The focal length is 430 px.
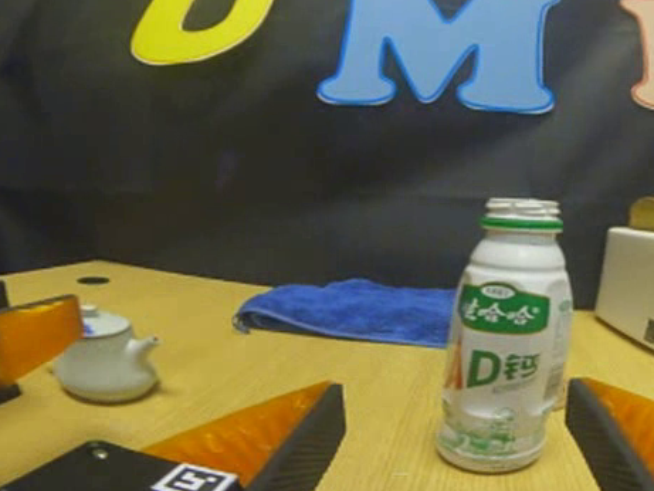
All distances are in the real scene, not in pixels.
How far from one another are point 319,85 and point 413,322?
0.409 meters

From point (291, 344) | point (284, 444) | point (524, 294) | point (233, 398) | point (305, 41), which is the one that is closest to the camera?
point (284, 444)

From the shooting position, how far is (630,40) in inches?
17.86

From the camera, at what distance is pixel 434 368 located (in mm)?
368

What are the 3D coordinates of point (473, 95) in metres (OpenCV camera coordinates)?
(0.196, -0.243, 0.549)

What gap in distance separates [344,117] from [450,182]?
0.624 ft

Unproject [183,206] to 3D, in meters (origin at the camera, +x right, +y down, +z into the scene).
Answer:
(-0.258, -0.076, 0.724)

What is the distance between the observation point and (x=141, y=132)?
725 mm

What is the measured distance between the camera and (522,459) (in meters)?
0.191

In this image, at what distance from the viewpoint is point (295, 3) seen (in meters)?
0.584

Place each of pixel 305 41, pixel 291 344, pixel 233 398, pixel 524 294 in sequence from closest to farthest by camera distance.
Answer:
pixel 524 294
pixel 233 398
pixel 291 344
pixel 305 41

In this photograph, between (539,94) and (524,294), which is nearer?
(524,294)

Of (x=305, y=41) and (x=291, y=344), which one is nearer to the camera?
(x=291, y=344)

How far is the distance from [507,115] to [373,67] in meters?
0.210

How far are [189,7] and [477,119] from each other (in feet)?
1.895

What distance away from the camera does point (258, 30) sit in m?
0.611

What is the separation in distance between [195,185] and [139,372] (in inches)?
19.06

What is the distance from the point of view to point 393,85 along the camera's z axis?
576mm

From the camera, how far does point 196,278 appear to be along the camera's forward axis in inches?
27.87

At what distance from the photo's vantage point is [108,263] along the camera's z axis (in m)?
0.784

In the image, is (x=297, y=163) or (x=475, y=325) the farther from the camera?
(x=297, y=163)

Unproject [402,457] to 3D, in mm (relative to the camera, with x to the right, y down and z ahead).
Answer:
(38, 144, 224)

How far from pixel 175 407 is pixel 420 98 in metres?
0.530
